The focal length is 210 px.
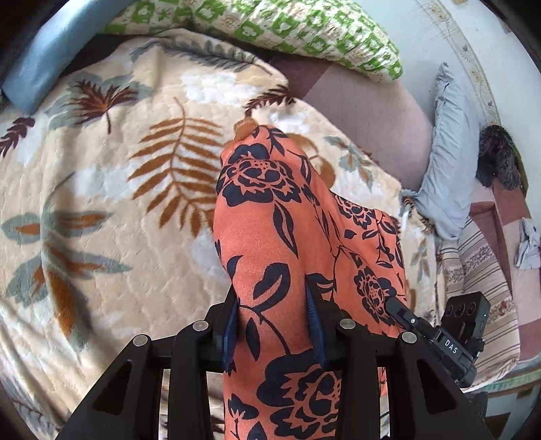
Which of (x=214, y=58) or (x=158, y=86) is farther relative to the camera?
(x=214, y=58)

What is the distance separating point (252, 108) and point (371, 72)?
0.282 meters

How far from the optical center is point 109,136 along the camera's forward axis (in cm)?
16.5

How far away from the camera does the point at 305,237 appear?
13.4 centimetres

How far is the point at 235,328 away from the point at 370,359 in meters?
0.059

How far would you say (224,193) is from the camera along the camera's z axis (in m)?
0.137

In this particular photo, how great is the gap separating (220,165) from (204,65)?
209 mm

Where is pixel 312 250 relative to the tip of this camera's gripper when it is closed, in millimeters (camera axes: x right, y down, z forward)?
(27, -21, 5)

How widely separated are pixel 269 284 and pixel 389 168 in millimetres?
603

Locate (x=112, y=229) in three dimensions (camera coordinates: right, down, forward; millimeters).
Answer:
(-144, -1, 154)

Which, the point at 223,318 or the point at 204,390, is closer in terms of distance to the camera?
the point at 204,390

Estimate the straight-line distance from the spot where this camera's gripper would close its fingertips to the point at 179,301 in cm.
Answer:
9.4

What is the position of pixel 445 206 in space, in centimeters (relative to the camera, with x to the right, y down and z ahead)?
(50.4, -6.9, 46.1)

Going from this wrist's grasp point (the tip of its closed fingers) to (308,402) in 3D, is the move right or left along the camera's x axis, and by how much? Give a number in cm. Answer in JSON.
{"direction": "right", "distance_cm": 2.0}

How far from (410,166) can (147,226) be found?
26.49 inches

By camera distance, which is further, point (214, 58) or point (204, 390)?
point (214, 58)

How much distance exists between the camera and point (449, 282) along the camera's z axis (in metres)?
0.605

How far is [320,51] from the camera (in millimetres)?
292

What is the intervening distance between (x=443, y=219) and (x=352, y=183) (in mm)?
378

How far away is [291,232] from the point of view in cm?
12.5

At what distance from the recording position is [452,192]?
1.462 ft

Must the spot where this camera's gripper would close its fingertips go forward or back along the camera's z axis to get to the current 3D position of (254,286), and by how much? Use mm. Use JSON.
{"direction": "back", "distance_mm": 29}

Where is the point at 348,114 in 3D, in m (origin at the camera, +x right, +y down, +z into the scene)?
(0.190, -0.283, 0.444)

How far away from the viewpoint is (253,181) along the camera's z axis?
0.138 metres

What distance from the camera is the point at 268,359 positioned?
88mm

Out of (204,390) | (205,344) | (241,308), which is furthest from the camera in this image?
(241,308)

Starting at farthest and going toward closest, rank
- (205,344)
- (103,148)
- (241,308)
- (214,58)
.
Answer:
(214,58) > (103,148) > (241,308) > (205,344)
